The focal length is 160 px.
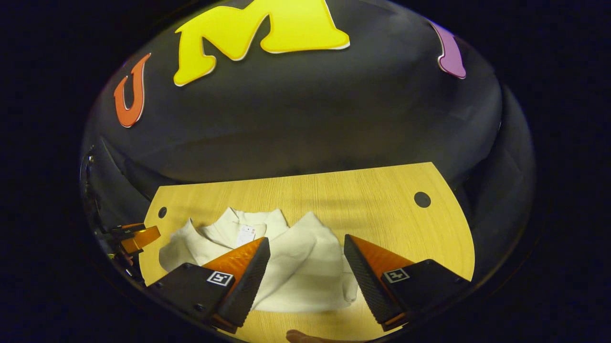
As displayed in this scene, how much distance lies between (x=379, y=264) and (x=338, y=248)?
0.20 meters

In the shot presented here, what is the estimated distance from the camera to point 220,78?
0.723 ft

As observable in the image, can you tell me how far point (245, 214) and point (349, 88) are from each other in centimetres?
40.2

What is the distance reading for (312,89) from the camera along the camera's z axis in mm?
264

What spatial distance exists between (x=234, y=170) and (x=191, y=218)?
22.6 cm

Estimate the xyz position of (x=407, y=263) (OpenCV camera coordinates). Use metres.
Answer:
(0.073, 0.072, 0.074)

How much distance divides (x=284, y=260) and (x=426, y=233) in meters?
0.33

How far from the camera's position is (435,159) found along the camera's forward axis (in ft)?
1.34

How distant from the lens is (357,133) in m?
0.35

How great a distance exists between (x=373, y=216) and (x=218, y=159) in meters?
0.45

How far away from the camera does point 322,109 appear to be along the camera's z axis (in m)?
0.30

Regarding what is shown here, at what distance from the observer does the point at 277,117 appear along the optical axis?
31.2 cm

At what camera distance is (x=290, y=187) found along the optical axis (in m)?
0.41

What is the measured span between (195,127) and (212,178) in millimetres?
219

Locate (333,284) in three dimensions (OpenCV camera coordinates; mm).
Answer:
(50, 223, 206)

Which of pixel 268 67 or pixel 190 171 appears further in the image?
pixel 190 171

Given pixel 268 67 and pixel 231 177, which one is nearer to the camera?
pixel 268 67

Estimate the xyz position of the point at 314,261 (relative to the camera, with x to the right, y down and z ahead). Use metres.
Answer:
(0.015, 0.185, 0.248)

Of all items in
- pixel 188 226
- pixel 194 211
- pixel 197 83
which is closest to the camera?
pixel 197 83

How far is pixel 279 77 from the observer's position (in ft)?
0.78

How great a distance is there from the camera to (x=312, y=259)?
0.25 metres

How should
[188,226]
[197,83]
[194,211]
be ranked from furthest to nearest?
[194,211] > [188,226] > [197,83]
